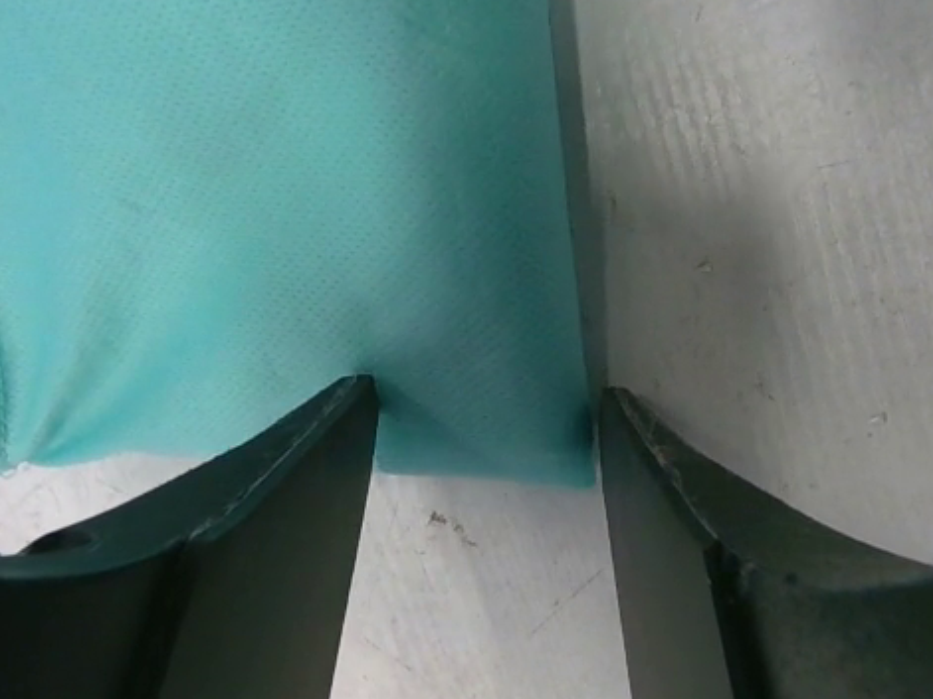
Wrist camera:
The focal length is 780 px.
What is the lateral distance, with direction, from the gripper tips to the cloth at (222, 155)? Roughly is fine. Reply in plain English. In the left-right direction, the cloth at (222, 155) is displaced from the claw by 5 cm to the left.
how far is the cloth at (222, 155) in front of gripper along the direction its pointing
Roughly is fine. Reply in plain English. Measured along the approach axis, the fingertips are short of the cloth at (222, 155) by 3 cm.
